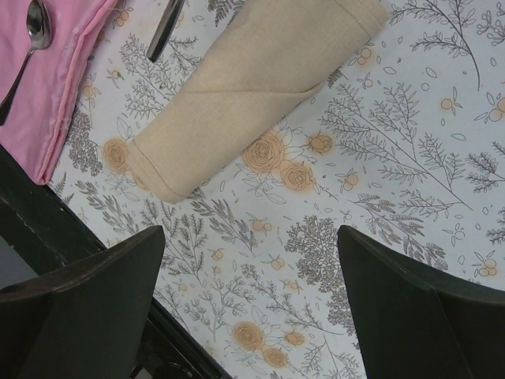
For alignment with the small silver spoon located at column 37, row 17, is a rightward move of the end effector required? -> No.
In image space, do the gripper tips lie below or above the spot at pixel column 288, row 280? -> Above.
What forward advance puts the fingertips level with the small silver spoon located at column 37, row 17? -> 26cm.
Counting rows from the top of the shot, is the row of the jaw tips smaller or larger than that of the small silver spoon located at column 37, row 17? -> Larger.
